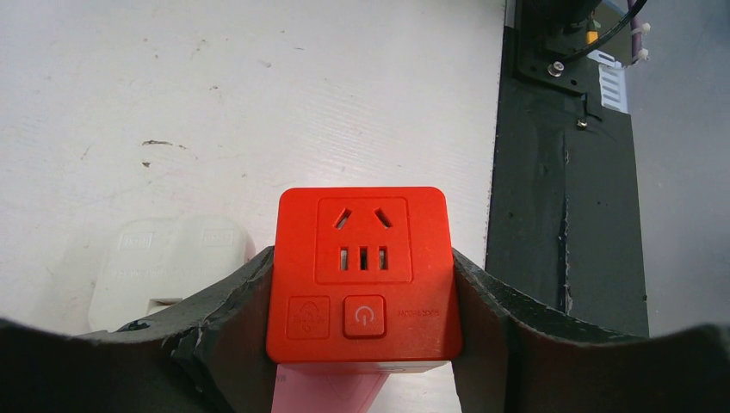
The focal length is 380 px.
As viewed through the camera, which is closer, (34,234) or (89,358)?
(89,358)

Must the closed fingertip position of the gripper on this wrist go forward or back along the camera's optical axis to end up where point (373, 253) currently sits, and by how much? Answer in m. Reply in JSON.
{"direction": "back", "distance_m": 0.030}

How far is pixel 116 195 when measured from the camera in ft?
0.763

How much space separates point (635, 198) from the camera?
303 millimetres

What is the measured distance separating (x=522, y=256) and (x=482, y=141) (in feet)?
0.314

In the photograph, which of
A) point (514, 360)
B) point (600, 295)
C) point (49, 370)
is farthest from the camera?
point (600, 295)

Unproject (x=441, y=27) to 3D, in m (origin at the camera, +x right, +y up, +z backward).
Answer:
(0.065, 0.166, -0.339)

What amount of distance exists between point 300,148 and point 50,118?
0.165m

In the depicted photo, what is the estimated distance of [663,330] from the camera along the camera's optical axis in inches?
10.32

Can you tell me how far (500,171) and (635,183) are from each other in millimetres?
123

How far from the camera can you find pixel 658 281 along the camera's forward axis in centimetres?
27.7

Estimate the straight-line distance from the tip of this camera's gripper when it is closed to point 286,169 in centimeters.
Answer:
13.2

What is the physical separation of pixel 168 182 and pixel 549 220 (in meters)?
0.271

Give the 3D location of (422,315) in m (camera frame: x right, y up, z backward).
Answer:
(0.015, -0.031, -0.111)

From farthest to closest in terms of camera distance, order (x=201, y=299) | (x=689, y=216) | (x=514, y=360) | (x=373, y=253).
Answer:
(x=689, y=216) > (x=373, y=253) > (x=201, y=299) > (x=514, y=360)

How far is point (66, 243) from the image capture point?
0.713ft

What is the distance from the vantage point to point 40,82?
25.3 centimetres

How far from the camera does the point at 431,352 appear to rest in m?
0.107

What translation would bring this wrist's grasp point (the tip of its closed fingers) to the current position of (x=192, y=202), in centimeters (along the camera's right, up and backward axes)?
(-11.3, 2.3, -9.0)

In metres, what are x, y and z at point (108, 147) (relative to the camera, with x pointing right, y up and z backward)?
(-0.172, 0.041, -0.243)

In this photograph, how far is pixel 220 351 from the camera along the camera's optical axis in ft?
0.259

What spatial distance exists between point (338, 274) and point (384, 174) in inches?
6.42

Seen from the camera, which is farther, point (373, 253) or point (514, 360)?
point (373, 253)

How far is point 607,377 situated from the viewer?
0.154ft

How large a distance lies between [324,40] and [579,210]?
0.808 ft

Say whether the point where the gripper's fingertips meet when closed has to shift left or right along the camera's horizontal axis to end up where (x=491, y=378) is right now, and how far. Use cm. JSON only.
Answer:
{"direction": "right", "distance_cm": 2.9}
